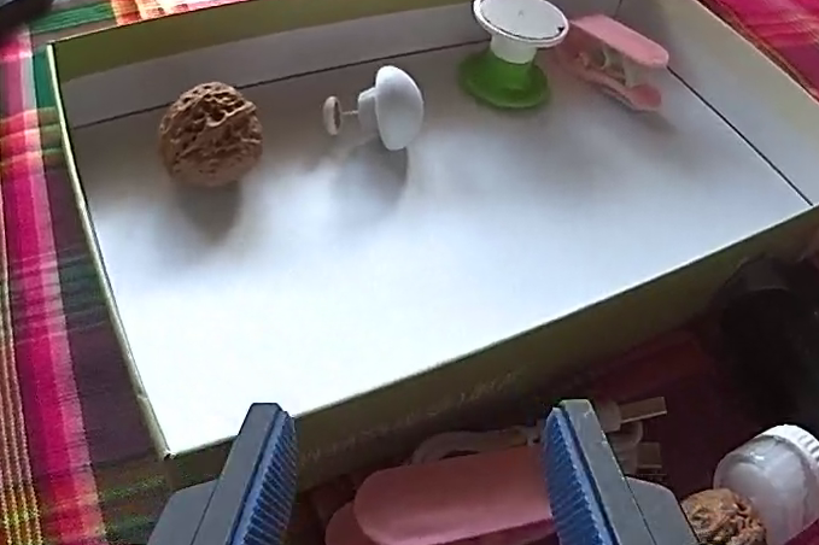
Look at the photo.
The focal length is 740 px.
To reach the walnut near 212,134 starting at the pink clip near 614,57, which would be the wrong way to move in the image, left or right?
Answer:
right
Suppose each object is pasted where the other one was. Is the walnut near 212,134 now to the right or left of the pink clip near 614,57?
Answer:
right
